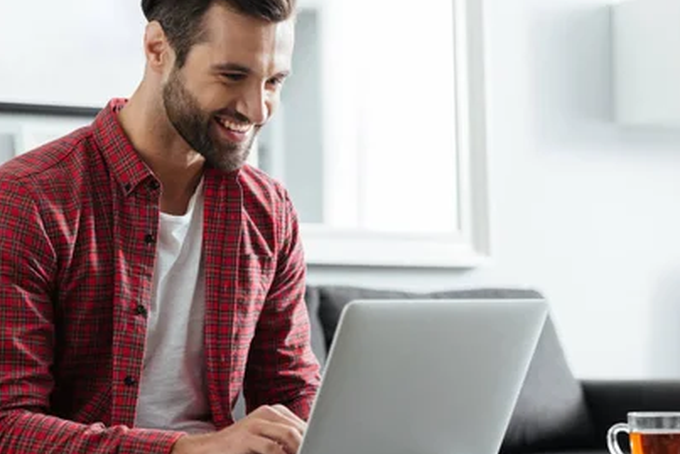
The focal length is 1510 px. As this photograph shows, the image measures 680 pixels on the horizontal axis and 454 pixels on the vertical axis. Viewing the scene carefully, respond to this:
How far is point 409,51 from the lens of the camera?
11.1ft

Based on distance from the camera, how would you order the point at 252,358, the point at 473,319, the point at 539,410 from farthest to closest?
the point at 539,410 > the point at 252,358 > the point at 473,319

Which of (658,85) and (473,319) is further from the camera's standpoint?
(658,85)

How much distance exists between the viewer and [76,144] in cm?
177

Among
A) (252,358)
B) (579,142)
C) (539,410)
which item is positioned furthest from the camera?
(579,142)

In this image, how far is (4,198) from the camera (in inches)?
65.0

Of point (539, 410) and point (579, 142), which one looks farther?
point (579, 142)

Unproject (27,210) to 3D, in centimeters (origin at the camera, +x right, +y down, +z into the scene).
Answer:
(-34, -2, 165)

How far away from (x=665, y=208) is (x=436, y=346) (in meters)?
2.38

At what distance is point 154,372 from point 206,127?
0.30m

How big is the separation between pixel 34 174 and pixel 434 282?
177cm

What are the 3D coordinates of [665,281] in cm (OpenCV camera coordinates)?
(81, 13, 375)

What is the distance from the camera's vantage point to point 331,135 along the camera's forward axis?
10.6 feet

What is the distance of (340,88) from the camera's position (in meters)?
3.27

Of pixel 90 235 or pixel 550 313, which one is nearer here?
pixel 90 235

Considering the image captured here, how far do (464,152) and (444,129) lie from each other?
7cm

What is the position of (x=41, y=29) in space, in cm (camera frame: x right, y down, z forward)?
(-57, -38, 288)

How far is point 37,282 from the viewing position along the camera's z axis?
1646 millimetres

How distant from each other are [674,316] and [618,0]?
79 centimetres

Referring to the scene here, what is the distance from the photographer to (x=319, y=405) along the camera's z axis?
1417 mm

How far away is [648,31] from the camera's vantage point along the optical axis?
3.60 meters

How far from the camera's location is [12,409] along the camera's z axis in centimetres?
158

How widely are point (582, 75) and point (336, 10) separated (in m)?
0.70
